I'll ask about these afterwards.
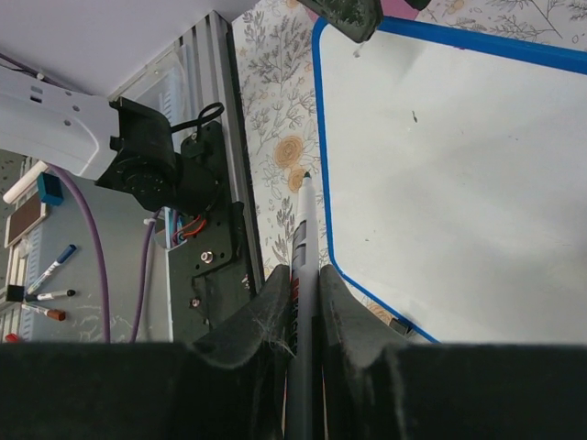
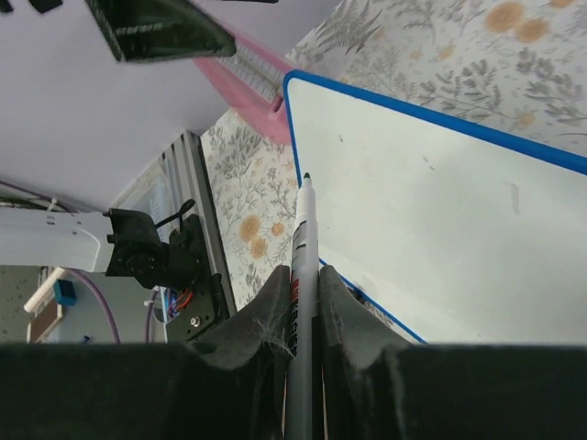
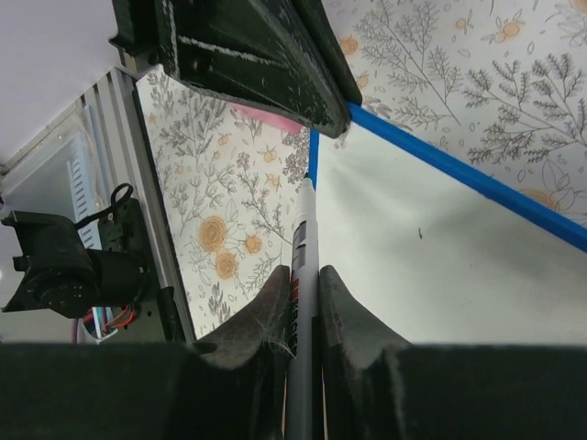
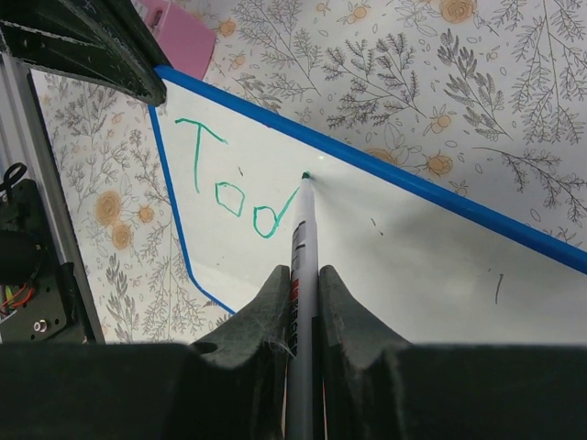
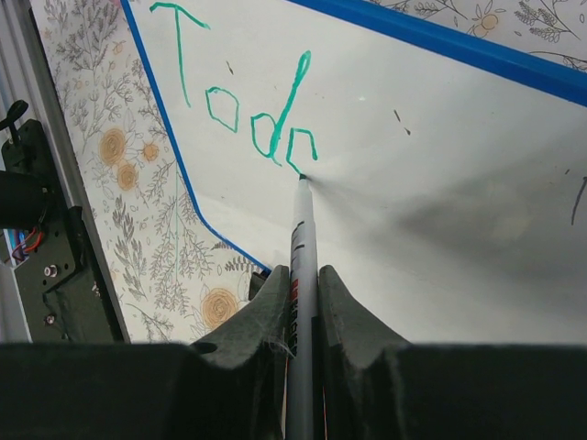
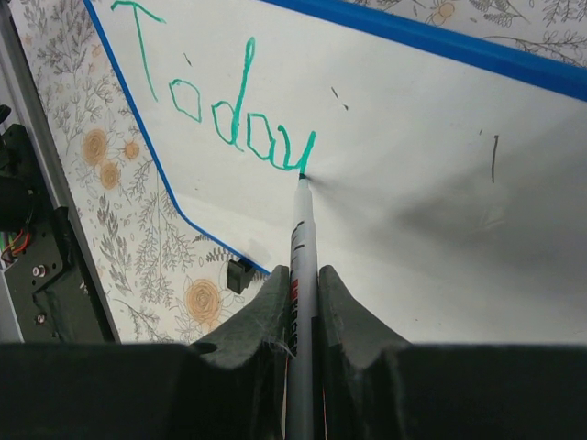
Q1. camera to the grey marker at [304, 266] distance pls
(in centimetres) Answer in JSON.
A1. {"answer_cm": 13.6}

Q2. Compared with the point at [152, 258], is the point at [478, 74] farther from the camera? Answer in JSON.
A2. {"answer": false}

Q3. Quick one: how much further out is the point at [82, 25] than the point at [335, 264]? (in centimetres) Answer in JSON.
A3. {"answer_cm": 22.3}

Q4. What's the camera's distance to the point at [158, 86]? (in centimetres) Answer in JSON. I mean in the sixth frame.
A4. {"answer_cm": 22.1}

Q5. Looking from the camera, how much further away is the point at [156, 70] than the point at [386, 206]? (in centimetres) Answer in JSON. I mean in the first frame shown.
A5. {"answer_cm": 40.6}

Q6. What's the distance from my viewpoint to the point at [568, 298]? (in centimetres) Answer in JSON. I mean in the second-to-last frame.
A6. {"answer_cm": 13.9}

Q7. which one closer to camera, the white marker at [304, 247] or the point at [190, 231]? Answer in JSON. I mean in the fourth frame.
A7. {"answer": "white marker at [304, 247]"}

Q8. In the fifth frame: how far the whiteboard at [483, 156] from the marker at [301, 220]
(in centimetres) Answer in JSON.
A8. {"answer_cm": 7.0}

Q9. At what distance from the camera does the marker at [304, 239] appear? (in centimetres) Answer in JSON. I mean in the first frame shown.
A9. {"answer_cm": 15.0}

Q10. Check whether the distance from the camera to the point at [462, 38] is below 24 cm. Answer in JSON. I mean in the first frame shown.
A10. {"answer": true}

